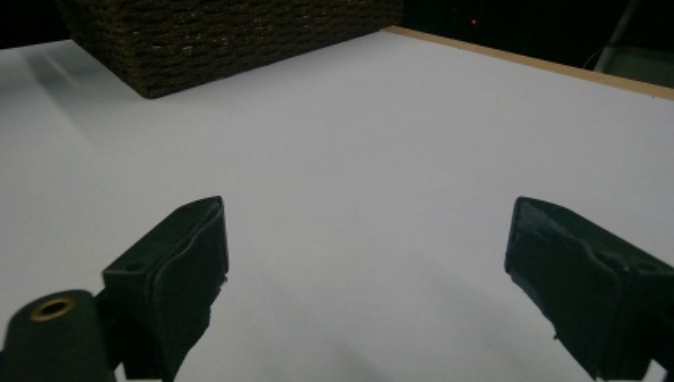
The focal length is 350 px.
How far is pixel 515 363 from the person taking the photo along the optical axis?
0.13 metres

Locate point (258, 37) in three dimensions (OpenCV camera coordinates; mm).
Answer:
(-82, -162, 363)

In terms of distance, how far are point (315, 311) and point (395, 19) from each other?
0.47m

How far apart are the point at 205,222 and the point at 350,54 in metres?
0.38

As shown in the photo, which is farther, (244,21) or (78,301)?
(244,21)

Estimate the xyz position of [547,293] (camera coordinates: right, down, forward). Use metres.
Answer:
(0.050, 0.024, 0.082)

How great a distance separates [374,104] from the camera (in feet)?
1.02

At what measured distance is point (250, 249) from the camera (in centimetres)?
18.0

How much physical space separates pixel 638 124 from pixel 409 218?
232mm

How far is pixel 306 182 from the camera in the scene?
223mm

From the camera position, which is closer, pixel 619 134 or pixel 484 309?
pixel 484 309

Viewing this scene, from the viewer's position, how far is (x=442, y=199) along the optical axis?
20.9 cm

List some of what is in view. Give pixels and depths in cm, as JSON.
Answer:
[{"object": "white tabletop", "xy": [358, 120], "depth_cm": 28.7}]

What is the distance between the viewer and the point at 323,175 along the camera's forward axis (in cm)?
22.8

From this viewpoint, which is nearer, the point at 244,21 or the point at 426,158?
the point at 426,158

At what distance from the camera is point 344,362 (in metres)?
0.14

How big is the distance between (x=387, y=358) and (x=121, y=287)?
10.7cm

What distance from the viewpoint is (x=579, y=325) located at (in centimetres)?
7.2
